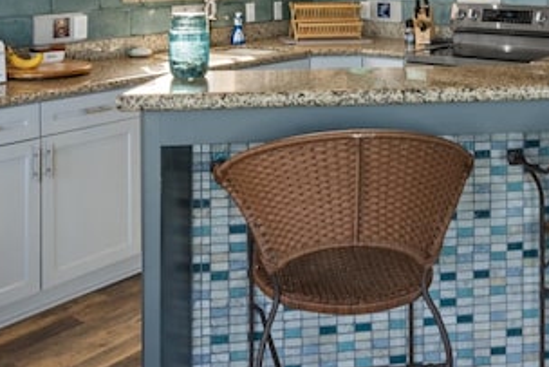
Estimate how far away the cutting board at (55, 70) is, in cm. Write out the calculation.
Opposite edges: (7, 75), (92, 66)
Physical size ≈ 36.0 cm
Apparent size = √((92 − 7)² + (75 − 66)²) = 85 px
Focal length ≈ 880 px
Depth = focal length × physical size ÷ apparent size = 880 × 36.0 ÷ 85 = 372.7 cm
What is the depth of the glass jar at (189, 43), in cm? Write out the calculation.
Opposite edges: (189, 6), (189, 82)
Physical size ≈ 19.2 cm
Apparent size = 82 − 6 = 76 px
Depth = focal length × physical size ÷ apparent size = 880 × 19.2 ÷ 76 = 222.3 cm
